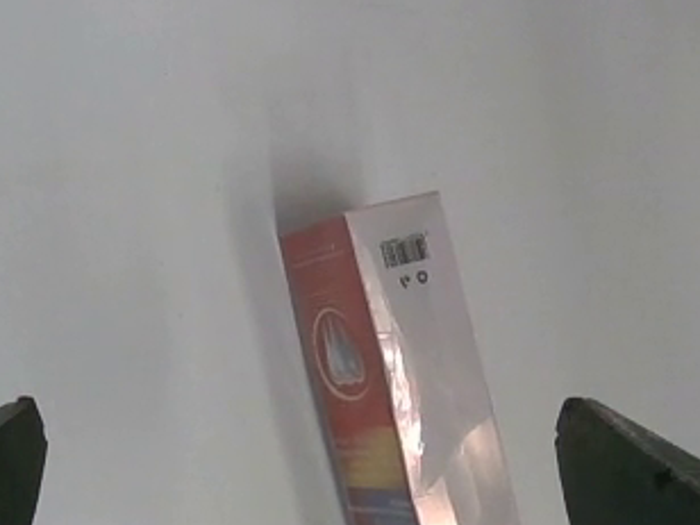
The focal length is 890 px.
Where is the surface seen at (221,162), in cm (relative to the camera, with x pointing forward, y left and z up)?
(33.8, 4.9, 3.8)

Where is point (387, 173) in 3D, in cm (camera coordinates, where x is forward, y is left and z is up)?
(37.3, -1.5, 3.6)

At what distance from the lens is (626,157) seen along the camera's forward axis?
0.44m

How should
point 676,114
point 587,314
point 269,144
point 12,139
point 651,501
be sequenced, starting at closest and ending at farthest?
point 651,501 < point 12,139 < point 269,144 < point 587,314 < point 676,114

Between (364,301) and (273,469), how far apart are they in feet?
0.26

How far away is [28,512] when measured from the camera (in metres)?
0.14

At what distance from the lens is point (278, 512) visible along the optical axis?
331mm

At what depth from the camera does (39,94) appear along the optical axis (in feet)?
1.01

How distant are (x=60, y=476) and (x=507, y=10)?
28.1 cm

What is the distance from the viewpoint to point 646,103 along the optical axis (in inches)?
17.84

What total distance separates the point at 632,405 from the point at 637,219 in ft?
0.30

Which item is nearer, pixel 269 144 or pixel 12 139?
pixel 12 139

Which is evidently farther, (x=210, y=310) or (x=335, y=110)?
(x=335, y=110)

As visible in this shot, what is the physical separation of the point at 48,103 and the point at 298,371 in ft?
0.44

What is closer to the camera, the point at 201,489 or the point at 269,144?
the point at 201,489

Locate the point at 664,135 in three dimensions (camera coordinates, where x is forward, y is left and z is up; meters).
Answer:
(0.457, -0.157, 0.063)

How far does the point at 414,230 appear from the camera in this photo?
314 mm

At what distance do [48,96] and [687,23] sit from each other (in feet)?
1.09

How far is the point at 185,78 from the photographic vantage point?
1.099 feet

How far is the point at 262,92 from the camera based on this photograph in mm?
350

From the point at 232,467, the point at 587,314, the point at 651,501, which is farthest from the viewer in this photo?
the point at 587,314

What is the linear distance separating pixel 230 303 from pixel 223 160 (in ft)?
0.18

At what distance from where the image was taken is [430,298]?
31.3 cm
